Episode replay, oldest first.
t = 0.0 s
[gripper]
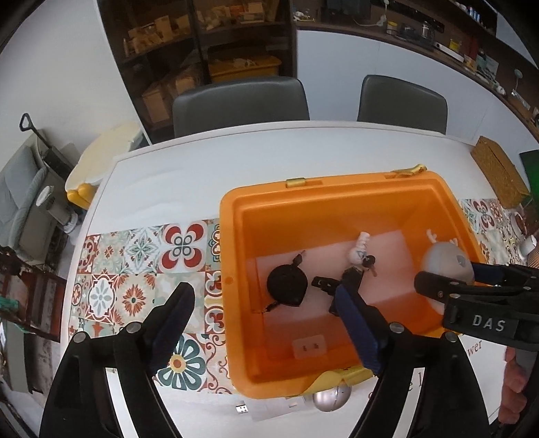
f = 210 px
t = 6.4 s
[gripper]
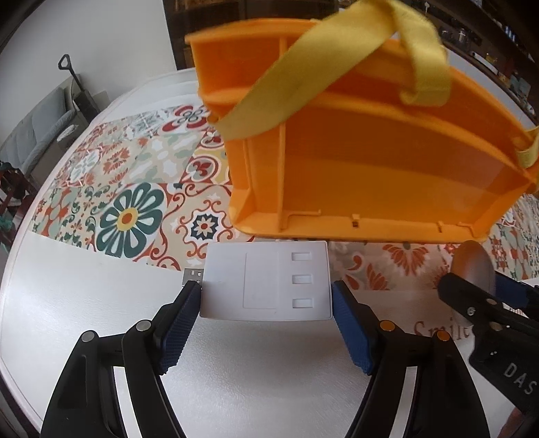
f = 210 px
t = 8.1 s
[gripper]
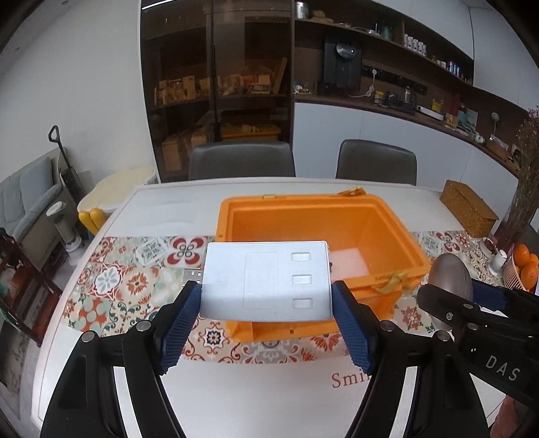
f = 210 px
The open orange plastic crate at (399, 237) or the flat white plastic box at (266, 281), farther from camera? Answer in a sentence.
The more distant is the open orange plastic crate.
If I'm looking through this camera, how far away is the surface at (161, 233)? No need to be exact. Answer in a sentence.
I'd say 50 cm.
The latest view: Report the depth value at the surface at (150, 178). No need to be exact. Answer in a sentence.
I'd estimate 133 cm.
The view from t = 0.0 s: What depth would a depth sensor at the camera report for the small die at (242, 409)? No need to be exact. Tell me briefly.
19 cm.
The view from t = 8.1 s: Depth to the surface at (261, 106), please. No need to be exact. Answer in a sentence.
It's about 152 cm away.
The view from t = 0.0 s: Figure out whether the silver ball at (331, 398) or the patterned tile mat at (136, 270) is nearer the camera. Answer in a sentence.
The silver ball is in front.
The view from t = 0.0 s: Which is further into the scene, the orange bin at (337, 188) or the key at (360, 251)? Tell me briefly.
Probably the key.
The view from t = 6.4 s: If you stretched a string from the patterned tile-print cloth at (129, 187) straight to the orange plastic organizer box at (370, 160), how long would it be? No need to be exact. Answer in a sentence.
It's about 25 cm.
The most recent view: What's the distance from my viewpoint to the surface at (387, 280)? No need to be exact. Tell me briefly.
About 22 cm from the camera.
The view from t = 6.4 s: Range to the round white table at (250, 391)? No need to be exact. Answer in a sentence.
It's about 11 cm away.
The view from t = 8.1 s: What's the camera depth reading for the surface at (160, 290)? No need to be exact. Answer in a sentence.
It's roughly 36 cm from the lens.
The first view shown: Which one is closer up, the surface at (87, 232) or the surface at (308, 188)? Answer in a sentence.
The surface at (308, 188) is nearer the lens.
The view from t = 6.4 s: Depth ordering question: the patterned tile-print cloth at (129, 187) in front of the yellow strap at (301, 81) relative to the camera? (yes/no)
No.
